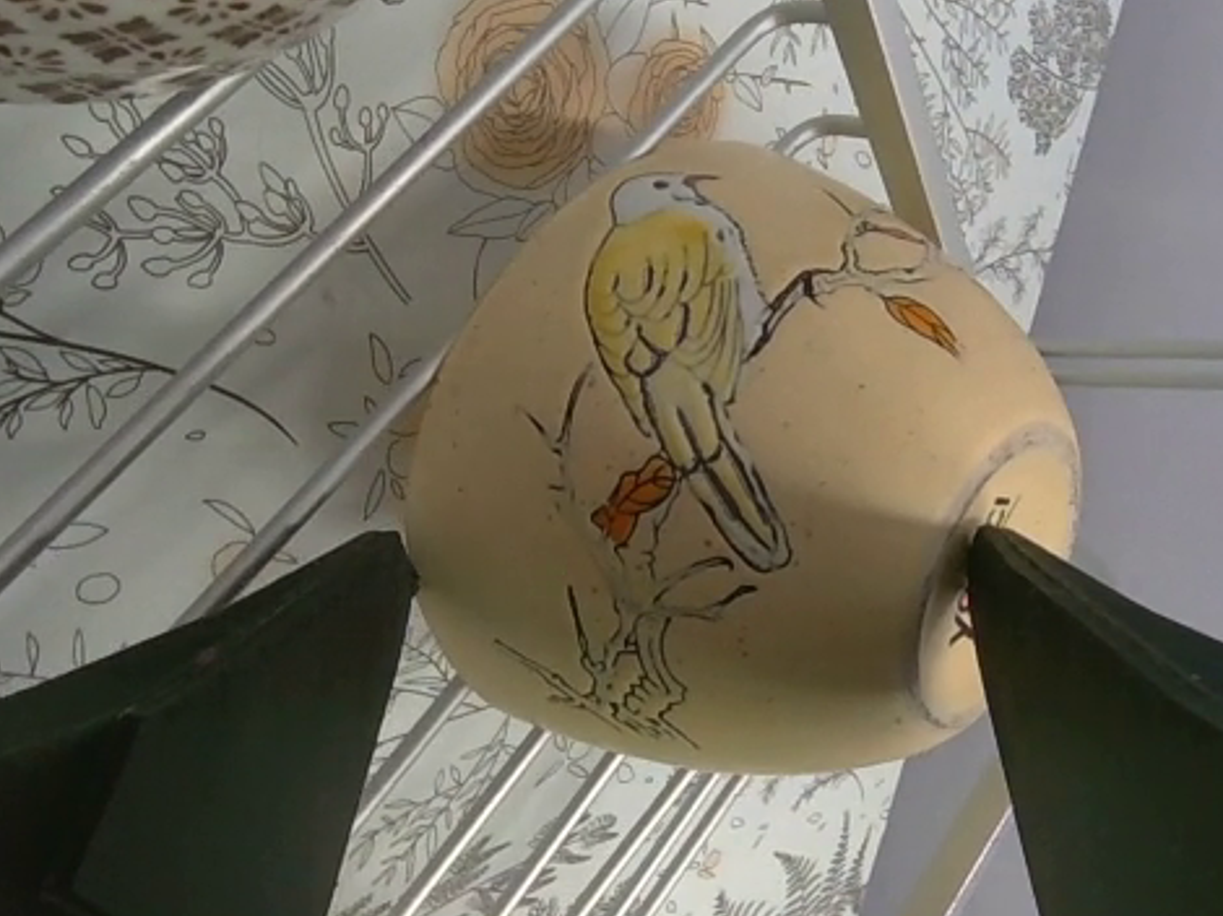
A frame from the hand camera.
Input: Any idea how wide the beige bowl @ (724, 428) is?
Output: 8 centimeters
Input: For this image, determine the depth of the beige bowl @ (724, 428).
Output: 13 centimeters
